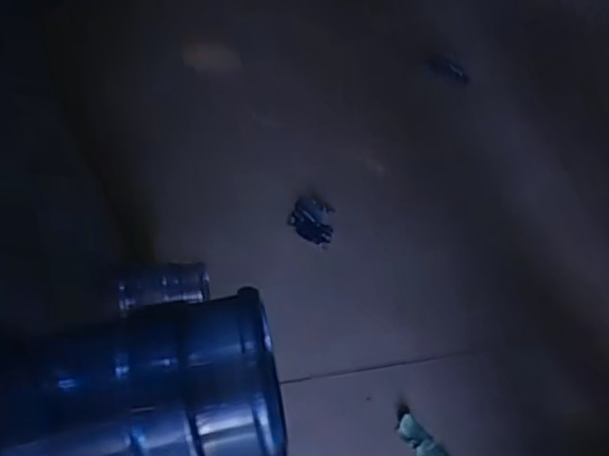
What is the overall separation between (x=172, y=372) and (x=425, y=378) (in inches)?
29.78

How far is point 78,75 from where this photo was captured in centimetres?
93.4

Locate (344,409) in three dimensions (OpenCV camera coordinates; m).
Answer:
(0.054, 0.247, 0.899)

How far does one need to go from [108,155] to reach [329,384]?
49.9 centimetres

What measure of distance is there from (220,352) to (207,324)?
0.01m

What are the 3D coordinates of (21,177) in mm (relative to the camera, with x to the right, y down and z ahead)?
(-293, -52, 687)

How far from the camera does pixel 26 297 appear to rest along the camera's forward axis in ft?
2.35

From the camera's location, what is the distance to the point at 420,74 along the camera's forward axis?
1194mm

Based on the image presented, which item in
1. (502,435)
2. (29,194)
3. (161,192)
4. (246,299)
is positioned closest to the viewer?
(246,299)

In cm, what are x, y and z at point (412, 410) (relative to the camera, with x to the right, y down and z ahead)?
(14.8, 24.9, 90.2)

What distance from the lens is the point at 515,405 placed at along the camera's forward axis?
2.988ft

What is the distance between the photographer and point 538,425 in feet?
2.92

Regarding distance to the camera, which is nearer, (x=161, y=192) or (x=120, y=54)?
(x=120, y=54)

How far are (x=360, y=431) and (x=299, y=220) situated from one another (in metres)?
0.35

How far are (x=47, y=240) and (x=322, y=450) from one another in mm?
437

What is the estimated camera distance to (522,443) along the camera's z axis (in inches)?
34.53

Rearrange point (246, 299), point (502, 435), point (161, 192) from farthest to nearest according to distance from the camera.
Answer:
point (161, 192), point (502, 435), point (246, 299)

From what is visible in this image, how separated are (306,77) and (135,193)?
0.34m

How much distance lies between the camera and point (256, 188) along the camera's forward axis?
119.2cm

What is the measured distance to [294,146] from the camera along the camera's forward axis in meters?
1.17

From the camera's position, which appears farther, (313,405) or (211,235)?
(211,235)

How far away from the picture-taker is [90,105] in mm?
1033

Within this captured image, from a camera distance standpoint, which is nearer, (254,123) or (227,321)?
(227,321)
